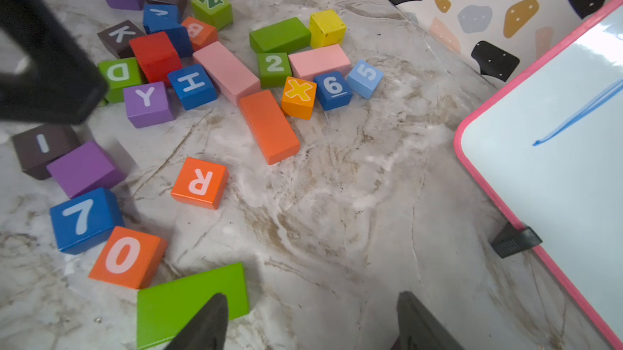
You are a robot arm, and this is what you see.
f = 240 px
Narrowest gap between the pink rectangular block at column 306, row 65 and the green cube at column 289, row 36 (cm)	1.4 cm
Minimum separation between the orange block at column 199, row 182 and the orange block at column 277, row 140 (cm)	3.1 cm
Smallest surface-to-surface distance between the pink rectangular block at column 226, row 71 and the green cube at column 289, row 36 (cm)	2.7 cm
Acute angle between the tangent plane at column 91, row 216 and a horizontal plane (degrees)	1°
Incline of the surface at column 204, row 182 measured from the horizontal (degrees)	0°
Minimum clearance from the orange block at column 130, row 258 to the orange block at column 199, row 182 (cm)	2.5 cm
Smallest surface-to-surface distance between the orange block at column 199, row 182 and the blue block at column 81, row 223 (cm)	3.2 cm
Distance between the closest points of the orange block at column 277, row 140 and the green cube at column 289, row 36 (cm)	4.9 cm
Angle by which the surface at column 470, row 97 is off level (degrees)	0°
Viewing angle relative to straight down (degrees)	26°
